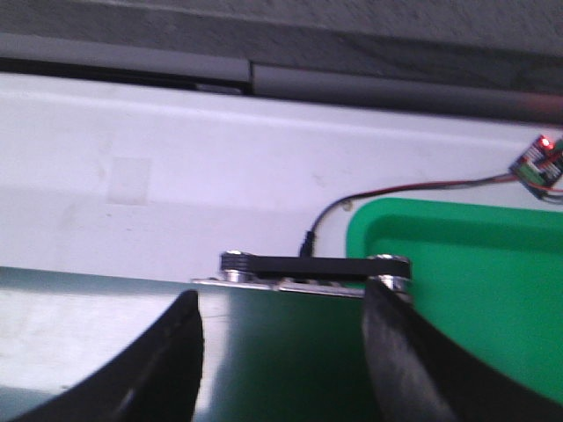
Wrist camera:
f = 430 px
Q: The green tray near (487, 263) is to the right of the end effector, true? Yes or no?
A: yes
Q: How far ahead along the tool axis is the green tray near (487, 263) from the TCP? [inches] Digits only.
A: 7.8
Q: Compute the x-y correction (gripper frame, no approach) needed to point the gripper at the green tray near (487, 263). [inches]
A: 6.1 right and 3.6 down
